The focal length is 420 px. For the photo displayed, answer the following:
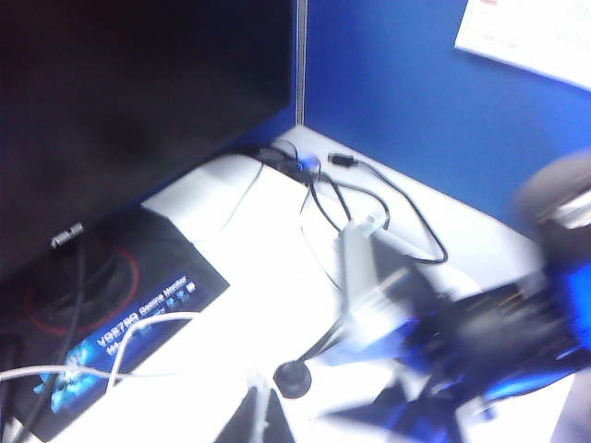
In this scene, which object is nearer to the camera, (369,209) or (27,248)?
(27,248)

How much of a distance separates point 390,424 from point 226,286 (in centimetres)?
31.8

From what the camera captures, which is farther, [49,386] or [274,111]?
[274,111]

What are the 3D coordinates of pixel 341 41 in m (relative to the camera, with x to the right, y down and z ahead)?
(0.062, -0.298, 0.691)

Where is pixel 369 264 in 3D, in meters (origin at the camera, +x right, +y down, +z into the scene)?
(0.032, 0.020, 0.203)

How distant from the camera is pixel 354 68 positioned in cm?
70.4

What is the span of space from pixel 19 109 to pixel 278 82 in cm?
28.0

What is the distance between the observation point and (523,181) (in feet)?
2.026

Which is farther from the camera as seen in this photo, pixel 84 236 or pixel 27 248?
pixel 84 236

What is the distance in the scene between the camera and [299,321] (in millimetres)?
484

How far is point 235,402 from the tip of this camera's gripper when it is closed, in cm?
36.0

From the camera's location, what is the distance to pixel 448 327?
0.782 feet

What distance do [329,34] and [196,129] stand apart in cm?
37.4

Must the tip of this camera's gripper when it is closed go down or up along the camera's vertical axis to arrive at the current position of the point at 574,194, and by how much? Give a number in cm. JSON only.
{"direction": "up", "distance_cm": 5.0}

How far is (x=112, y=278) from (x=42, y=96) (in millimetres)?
258

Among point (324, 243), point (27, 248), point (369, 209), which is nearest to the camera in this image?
point (27, 248)

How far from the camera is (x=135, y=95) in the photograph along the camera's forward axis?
35.9cm

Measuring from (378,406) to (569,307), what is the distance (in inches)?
4.30

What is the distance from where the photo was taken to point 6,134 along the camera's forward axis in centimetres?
29.5

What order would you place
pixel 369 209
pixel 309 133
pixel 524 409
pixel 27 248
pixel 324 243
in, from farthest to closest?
pixel 309 133 > pixel 369 209 > pixel 324 243 > pixel 524 409 > pixel 27 248

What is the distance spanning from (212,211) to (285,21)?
0.898ft

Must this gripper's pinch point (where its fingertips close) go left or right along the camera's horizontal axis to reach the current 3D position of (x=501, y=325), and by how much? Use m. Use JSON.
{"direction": "right", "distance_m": 0.115}

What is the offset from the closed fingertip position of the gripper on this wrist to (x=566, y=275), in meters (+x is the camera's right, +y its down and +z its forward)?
(0.123, -0.015, 0.087)

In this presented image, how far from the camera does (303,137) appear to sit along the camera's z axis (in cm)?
83.1

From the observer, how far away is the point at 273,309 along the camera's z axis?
49.4 centimetres

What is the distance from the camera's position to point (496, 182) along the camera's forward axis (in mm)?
646

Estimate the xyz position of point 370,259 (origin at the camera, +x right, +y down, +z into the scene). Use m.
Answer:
(0.033, 0.018, 0.203)
